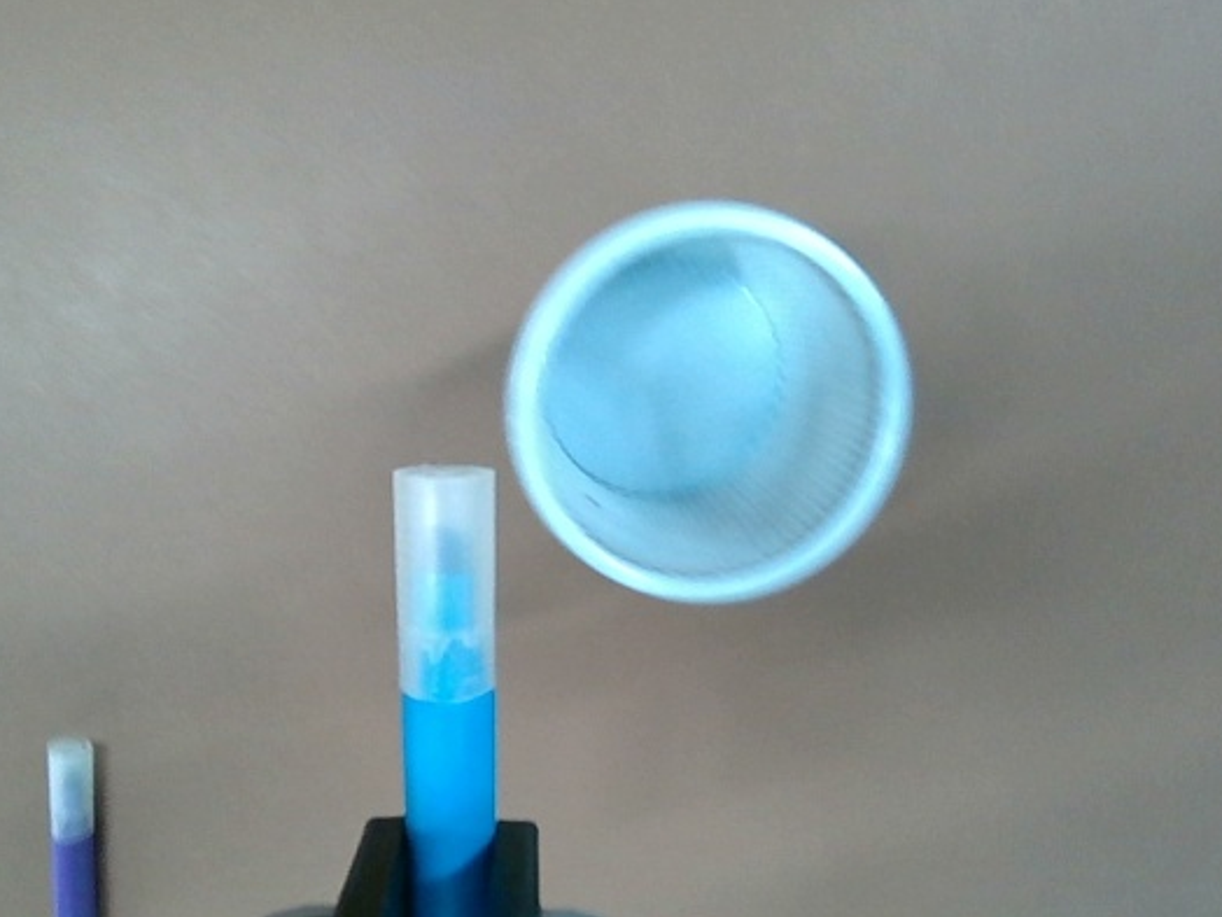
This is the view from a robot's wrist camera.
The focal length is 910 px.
Grasp planning: width of the blue cup? Give it in inches. Answer in JSON.

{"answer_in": 3.6}

